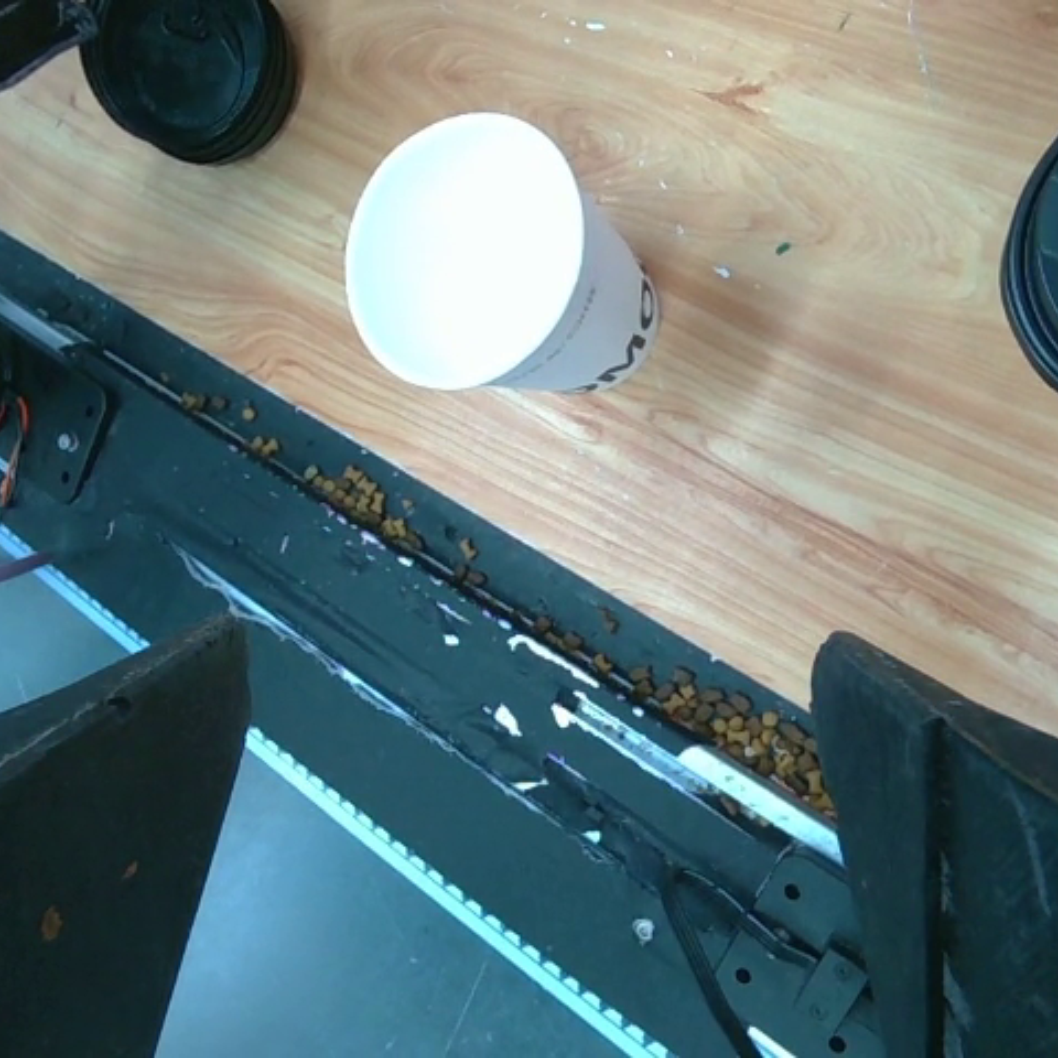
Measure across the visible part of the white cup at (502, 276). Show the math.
Actual size ≈ 8.4 cm
Endpoints: (501, 383), (506, 114)
Apparent size = √((506 - 501)² + (383 - 114)²) = 269 px
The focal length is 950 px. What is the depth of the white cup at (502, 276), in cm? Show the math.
Distance = focal length · actual size / apparent size = 950 · 8.4 / 269 = 29.7 cm
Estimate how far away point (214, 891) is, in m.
0.48
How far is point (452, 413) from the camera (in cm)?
43.0
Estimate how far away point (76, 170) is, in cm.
53.7
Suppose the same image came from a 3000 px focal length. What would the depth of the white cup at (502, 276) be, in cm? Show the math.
Distance = focal length · actual size / apparent size = 3000 · 8.4 / 269 = 93.7 cm
